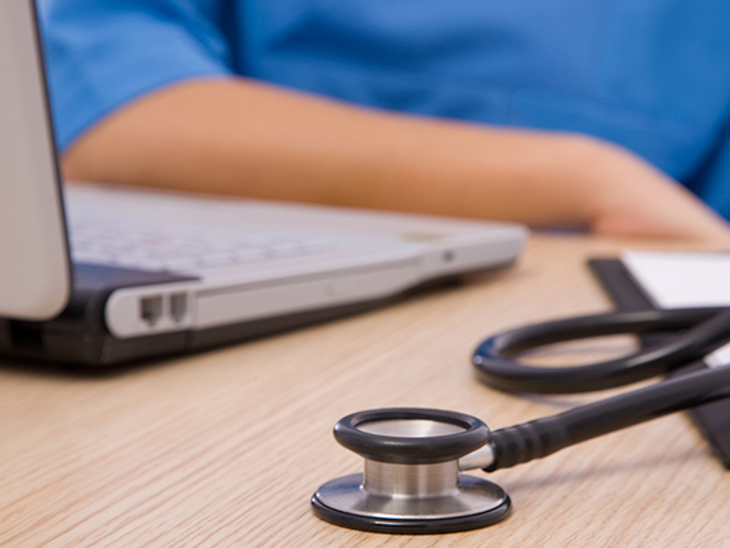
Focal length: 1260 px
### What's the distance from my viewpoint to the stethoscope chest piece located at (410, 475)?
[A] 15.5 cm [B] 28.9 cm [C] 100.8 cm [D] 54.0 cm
[B] 28.9 cm

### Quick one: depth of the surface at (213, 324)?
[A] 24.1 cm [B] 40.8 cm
[B] 40.8 cm

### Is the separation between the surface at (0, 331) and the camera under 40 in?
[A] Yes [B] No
[A] Yes

